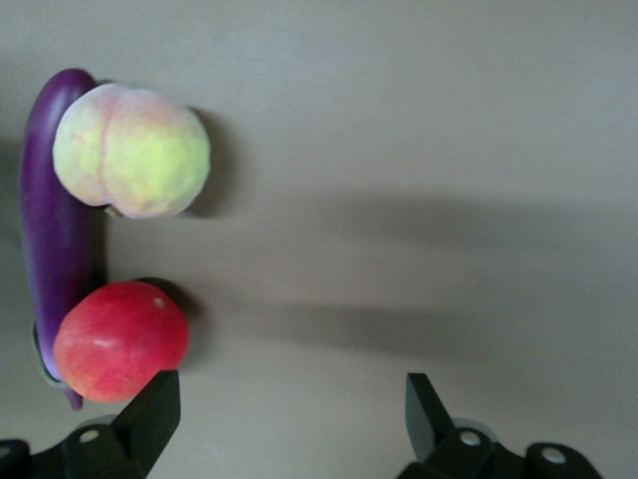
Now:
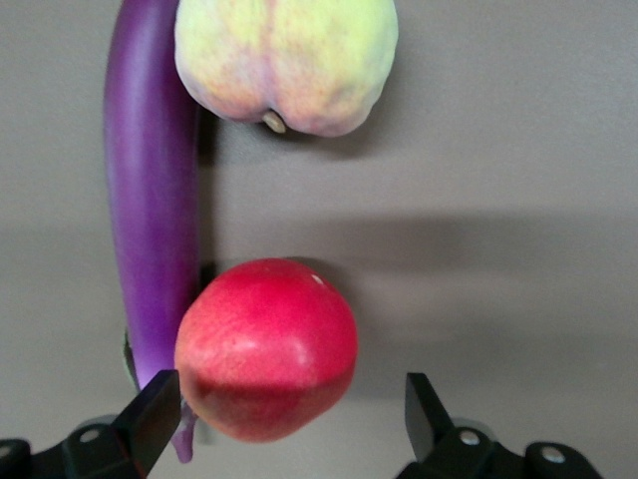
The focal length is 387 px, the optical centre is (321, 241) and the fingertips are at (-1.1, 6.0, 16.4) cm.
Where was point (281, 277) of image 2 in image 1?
[128, 301]
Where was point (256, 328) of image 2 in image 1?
[101, 333]
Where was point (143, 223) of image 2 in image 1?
[43, 253]
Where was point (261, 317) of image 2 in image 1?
[106, 326]
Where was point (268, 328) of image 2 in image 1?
[108, 333]
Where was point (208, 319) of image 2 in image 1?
[74, 323]
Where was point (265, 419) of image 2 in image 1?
[103, 388]
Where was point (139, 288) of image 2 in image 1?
[40, 294]
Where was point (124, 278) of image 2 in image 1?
[31, 286]
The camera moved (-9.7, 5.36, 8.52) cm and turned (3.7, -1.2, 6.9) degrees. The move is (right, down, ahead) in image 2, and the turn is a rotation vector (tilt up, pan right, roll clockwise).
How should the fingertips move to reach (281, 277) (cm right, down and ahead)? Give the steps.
In image 1: (128, 301)
Lens distortion: small
Corrected for the turn = (128, 301) rotated by (-3.7, 1.2, -6.9) degrees = (145, 349)
Parallax in x = 145 − 281 = -136 px
Pixels from centre = 145 − 321 = -176 px
Depth = (focal length × move right − pixels from centre × move ahead) / parallax = (387 × (-9.7) − (-176) × 8.52) / (-136) = (-3753.9 − (-1499.52)) / (-136) = -2254.38 / (-136) = 16.6 cm
Right of the camera = (x − centre x) × depth / focal length = (281 − 321) × 16.6 / 387 = -1.7 cm
Down from the camera = (y − centre y) × depth / focal length = (277 − 241) × 16.6 / 387 = 1.5 cm
From the fingertips = (right, down, depth) − fingertips = (-1.7, 1.5, 16.6) − (-1.1, 6.0, 16.4) = (-0.6, -4.5, 0.2) cm
Between the fingers? no
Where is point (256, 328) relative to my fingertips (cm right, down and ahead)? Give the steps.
In image 1: (101, 333)
Lens distortion: small
Corrected for the turn = (101, 333) rotated by (-3.7, 1.2, -6.9) degrees = (122, 384)
Parallax in x = 122 − 256 = -134 px
Pixels from centre = 122 − 321 = -199 px
Depth = (focal length × move right − pixels from centre × move ahead) / parallax = (387 × (-9.7) − (-199) × 8.52) / (-134) = (-3753.9 − (-1695.48)) / (-134) = -2058.42 / (-134) = 15.4 cm
Right of the camera = (x − centre x) × depth / focal length = (256 − 321) × 15.4 / 387 = -2.6 cm
Down from the camera = (y − centre y) × depth / focal length = (328 − 241) × 15.4 / 387 = 3.5 cm
From the fingertips = (right, down, depth) − fingertips = (-2.6, 3.5, 15.4) − (-1.1, 6.0, 16.4) = (-1.5, -2.5, -1.0) cm
Between the fingers? no
